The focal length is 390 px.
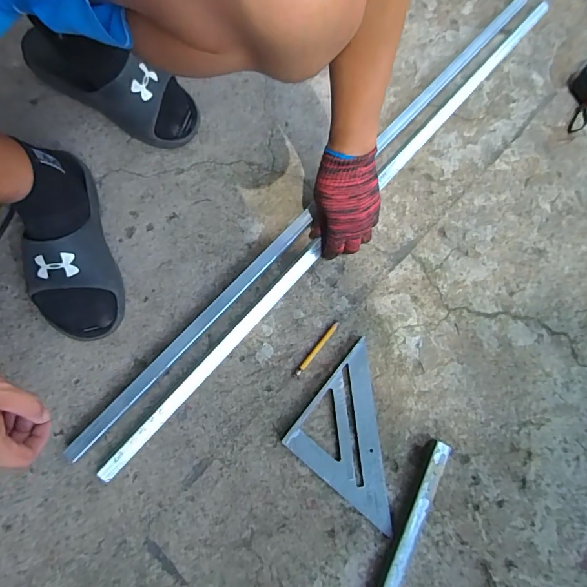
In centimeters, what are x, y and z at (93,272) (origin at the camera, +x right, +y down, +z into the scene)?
(-26.3, -2.8, 50.8)

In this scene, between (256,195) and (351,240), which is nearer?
(351,240)

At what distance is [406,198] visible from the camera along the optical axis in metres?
0.62

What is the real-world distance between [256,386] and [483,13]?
0.77m

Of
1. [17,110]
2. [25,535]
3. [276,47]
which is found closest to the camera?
[276,47]

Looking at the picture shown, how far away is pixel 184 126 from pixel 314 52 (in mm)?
387

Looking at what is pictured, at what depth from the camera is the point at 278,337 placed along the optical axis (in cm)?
55.5

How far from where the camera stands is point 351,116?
43.1 centimetres

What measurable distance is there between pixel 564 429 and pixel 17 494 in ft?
2.34

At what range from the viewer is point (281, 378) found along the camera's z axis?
0.54 meters

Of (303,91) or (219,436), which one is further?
(303,91)

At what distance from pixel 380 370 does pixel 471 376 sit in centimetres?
12.8

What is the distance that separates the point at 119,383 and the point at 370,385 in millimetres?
340

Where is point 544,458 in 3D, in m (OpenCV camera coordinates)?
(0.334, 0.220, 0.533)

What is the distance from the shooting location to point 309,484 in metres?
0.51

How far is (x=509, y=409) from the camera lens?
0.55 meters

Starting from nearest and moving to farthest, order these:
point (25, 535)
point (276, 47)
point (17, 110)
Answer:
point (276, 47) < point (25, 535) < point (17, 110)

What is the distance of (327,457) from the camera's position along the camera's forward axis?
1.677 ft

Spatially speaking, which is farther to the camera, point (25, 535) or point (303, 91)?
point (303, 91)

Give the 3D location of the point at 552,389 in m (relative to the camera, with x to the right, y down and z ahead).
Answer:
(0.360, 0.133, 0.555)

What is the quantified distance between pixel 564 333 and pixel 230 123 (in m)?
0.60

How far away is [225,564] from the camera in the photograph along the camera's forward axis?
0.48 meters

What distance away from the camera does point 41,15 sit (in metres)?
0.36
